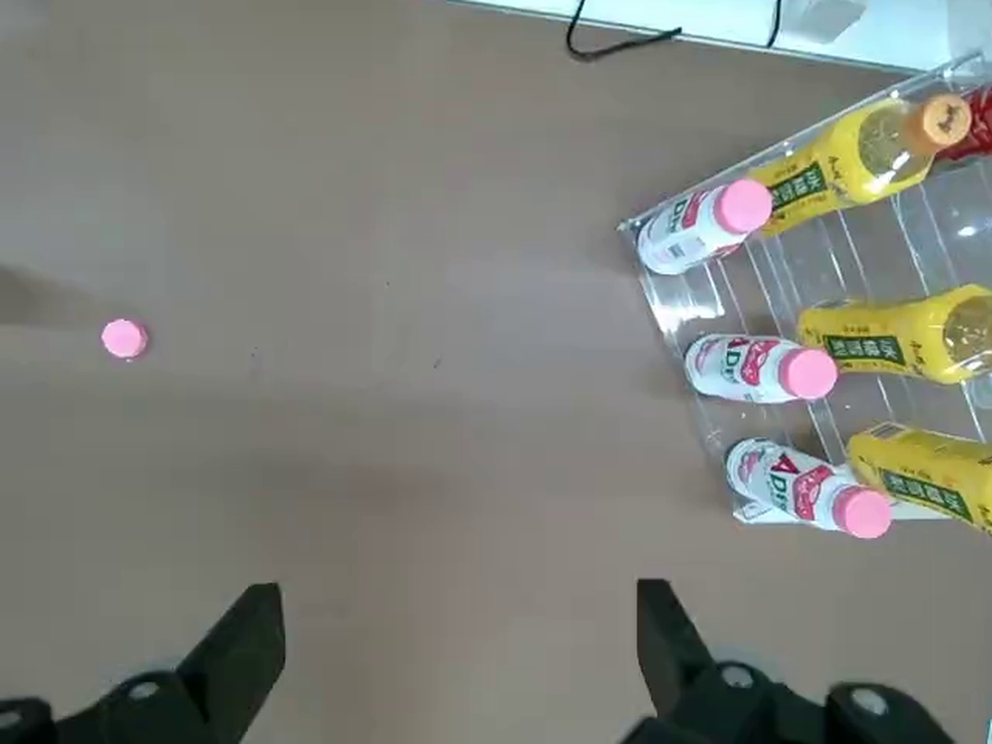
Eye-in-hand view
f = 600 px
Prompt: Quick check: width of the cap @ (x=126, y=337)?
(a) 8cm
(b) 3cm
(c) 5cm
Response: (c)

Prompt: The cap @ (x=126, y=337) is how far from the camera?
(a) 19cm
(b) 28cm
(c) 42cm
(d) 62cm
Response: (d)

